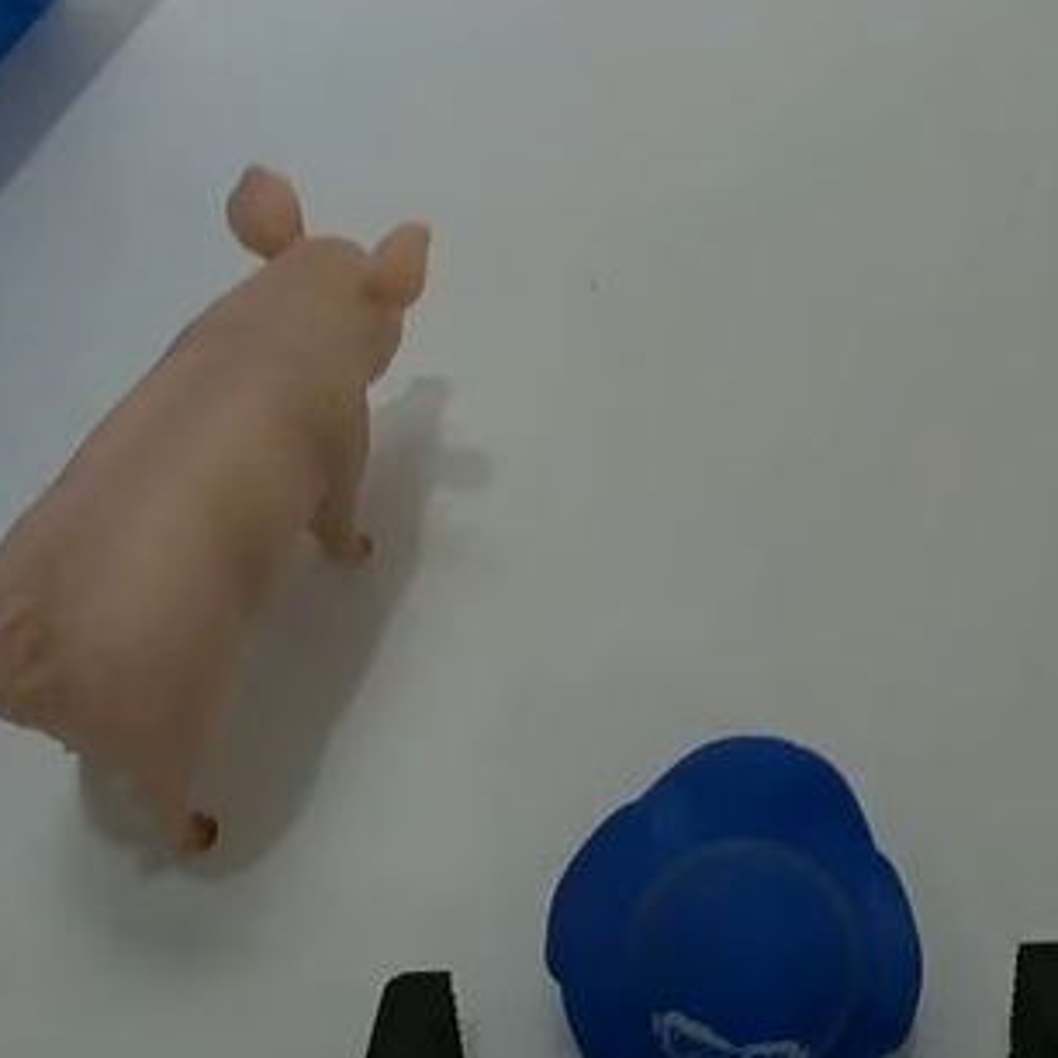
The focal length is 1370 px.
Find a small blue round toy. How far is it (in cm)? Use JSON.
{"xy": [734, 935], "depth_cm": 15.0}
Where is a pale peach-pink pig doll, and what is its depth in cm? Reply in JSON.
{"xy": [181, 537], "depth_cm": 16.2}
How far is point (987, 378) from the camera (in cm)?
26.2
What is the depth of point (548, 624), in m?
0.220
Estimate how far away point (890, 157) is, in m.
0.294
